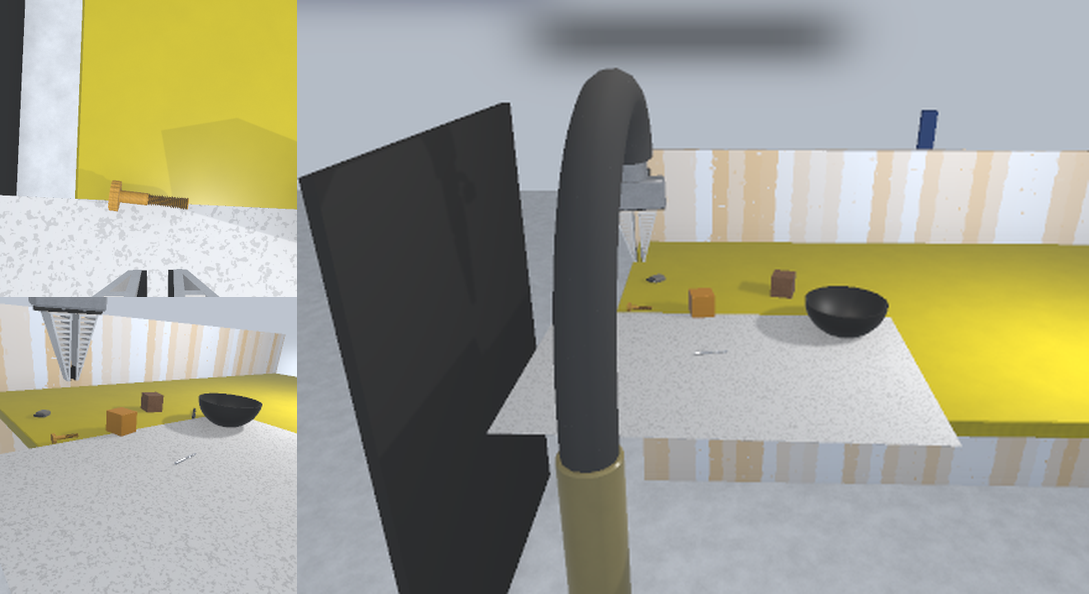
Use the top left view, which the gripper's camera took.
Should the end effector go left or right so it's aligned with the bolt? Left.
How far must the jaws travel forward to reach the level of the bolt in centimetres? 10.8 centimeters.
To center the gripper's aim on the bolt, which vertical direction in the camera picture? Up.
